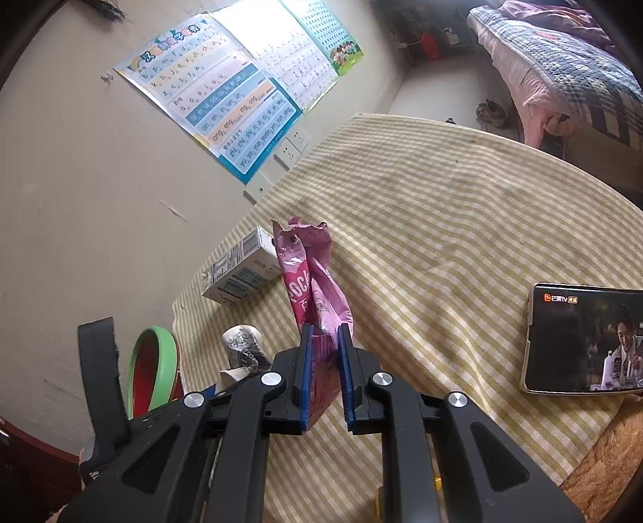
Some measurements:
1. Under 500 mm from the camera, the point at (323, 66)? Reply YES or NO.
NO
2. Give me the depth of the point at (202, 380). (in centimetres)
28.0 cm
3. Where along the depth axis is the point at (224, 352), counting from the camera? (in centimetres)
28.1 cm
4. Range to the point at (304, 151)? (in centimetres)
83.8 cm
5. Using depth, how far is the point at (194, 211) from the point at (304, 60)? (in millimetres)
784 mm
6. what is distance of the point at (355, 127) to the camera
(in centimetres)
38.1 cm
